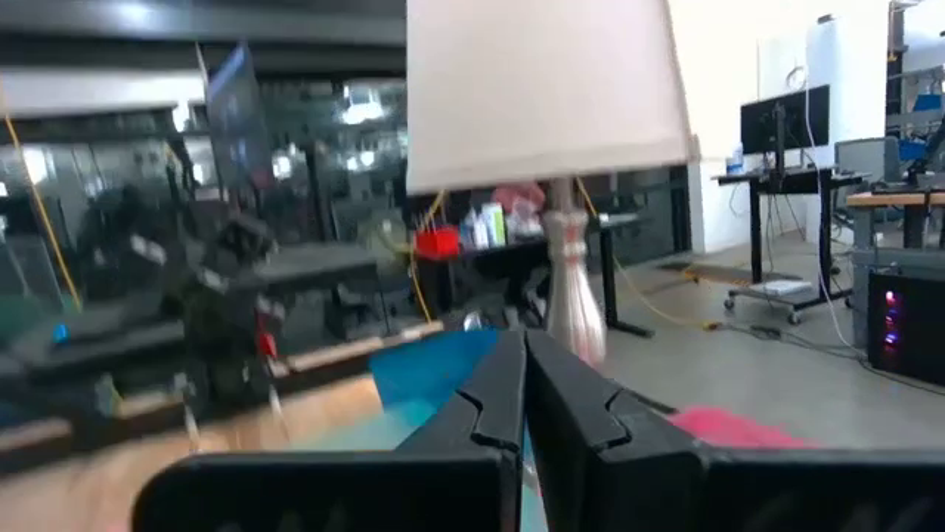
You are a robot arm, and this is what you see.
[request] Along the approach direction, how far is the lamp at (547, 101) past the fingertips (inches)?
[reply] Roughly 8.1 inches.
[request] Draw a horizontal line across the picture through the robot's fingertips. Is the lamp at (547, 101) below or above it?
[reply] Above.
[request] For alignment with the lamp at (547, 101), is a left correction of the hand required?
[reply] No.
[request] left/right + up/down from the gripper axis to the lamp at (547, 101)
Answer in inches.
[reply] 1.1 inches right; 1.9 inches up.
